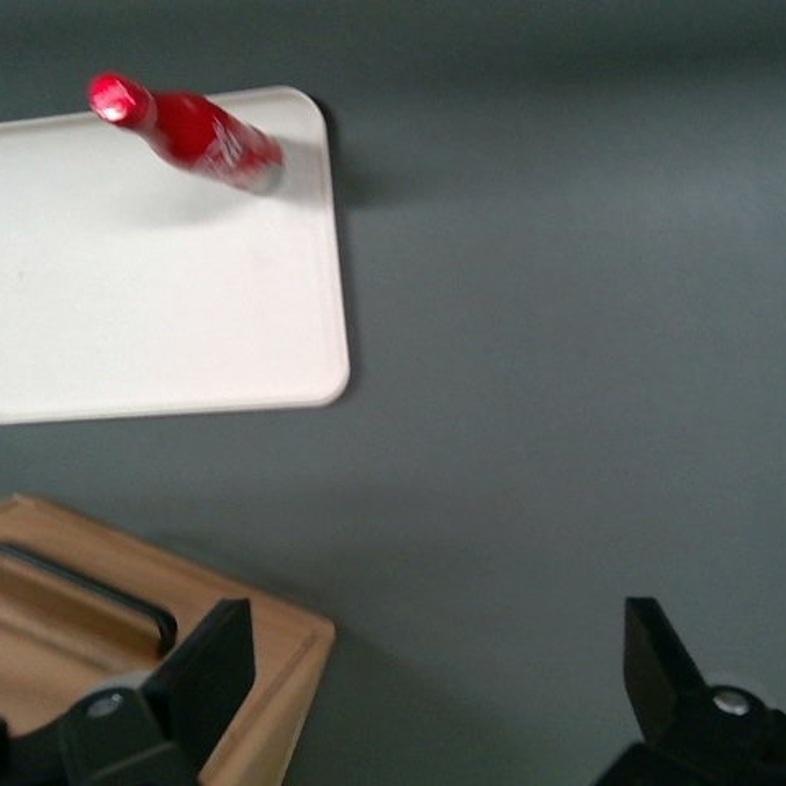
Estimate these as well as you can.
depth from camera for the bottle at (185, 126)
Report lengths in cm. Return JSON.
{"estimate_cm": 40.9}
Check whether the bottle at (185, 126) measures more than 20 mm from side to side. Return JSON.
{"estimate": true}
